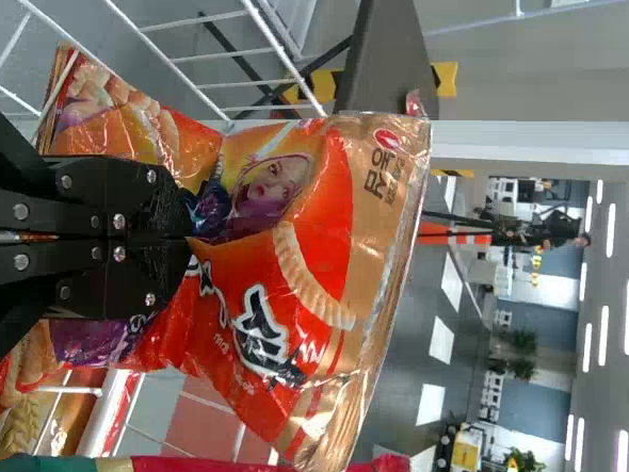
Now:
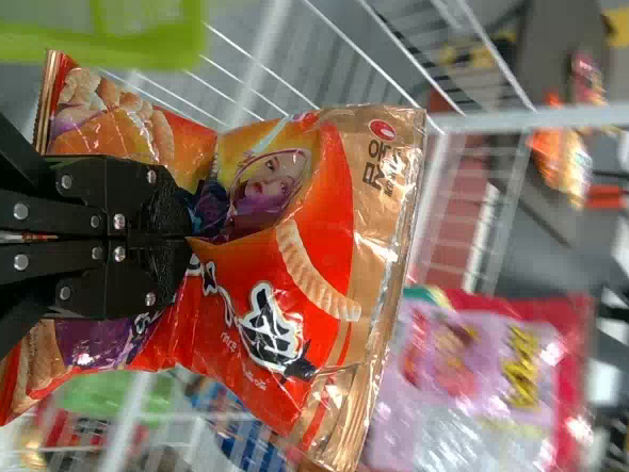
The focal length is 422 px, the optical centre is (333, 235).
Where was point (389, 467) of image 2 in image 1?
out of view
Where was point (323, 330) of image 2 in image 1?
moved
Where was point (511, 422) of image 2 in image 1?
out of view
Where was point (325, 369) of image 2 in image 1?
moved
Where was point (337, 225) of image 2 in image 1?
moved
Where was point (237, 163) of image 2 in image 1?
moved
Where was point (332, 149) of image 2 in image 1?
moved
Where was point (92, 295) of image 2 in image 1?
on the gripper
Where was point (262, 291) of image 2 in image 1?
moved
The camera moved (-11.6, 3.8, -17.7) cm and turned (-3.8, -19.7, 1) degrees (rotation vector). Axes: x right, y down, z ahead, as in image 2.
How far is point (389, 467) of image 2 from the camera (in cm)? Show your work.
Match in image 1: out of view, so can't triangulate
Estimated depth ≈ 33.3 cm
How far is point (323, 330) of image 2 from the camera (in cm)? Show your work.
Match in image 1: it moved, so can't triangulate
Estimated depth ≈ 11.9 cm
